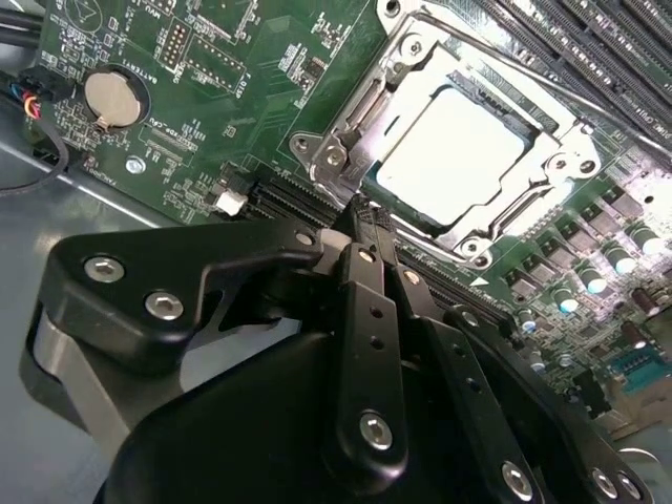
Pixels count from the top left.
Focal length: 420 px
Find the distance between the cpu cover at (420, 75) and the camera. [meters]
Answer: Approximately 0.137 meters.
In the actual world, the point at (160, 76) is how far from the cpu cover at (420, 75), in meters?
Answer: Close to 0.092 meters.
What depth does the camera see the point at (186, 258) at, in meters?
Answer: Roughly 0.083 meters.
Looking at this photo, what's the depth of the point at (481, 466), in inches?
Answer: 2.5 inches from the camera.
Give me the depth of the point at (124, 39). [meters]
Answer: 0.143 meters or so.
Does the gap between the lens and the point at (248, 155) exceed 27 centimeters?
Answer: No
